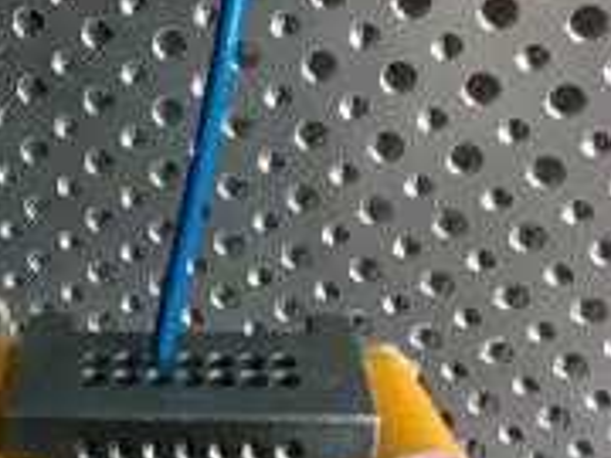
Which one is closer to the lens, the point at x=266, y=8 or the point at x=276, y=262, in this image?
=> Looks like the point at x=266, y=8.
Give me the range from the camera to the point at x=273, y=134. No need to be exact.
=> I'd estimate 28 cm.
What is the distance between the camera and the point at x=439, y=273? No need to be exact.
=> 30 cm or so.
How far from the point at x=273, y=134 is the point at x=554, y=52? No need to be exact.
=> approx 7 cm
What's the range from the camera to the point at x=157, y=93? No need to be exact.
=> Around 28 cm.
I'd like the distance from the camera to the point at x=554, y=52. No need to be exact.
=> 25 cm, roughly.
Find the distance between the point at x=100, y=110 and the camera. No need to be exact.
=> It's roughly 28 cm from the lens.
